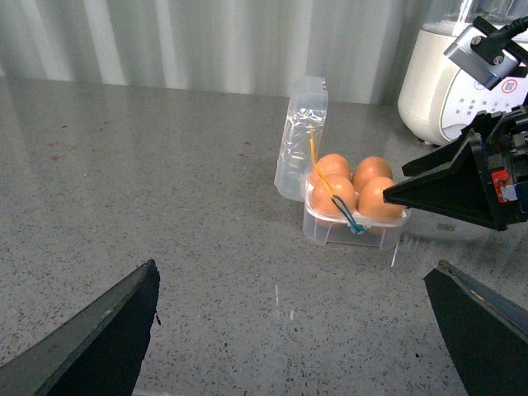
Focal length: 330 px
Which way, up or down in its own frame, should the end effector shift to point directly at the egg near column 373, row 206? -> down
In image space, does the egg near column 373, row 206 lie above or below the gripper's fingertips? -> above
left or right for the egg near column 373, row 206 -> right
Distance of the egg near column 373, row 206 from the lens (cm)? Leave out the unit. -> 29.7
